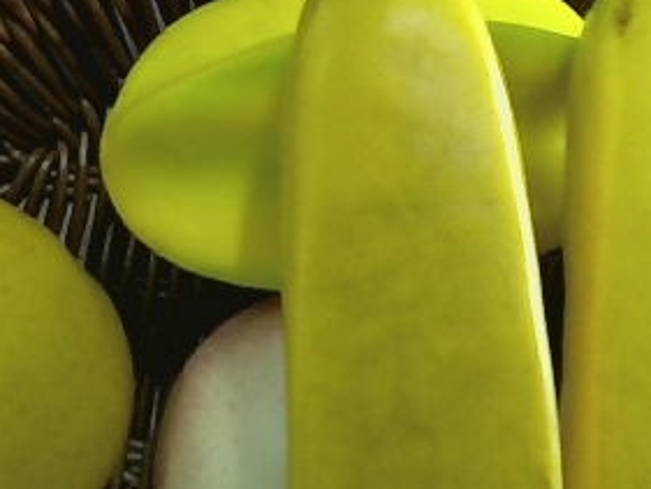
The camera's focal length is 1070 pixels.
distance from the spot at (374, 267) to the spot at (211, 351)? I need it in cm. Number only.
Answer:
6.4
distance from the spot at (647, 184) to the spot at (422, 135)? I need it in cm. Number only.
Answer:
3.6
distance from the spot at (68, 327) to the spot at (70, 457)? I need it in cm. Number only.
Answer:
2.3
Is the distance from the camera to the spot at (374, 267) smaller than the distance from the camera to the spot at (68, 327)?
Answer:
yep
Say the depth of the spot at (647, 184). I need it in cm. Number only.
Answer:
16.1
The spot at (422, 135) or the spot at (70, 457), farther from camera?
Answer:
spot at (70, 457)
